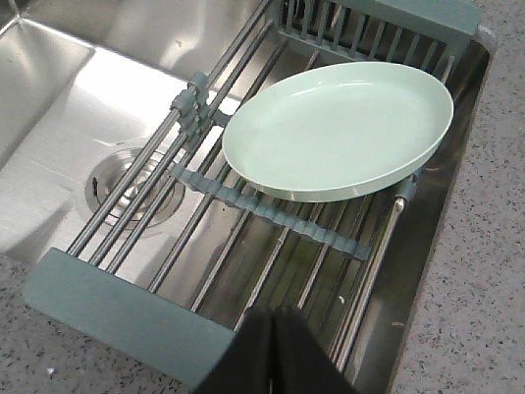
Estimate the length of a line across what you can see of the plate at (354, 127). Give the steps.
True size ≈ 17.6 cm
Opposite edges: (229, 162), (452, 101)
Size in pixels = √((452 − 229)² + (162 − 101)²) = 231 px
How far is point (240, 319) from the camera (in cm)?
35.3
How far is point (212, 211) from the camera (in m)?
0.414
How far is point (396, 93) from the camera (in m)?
0.416
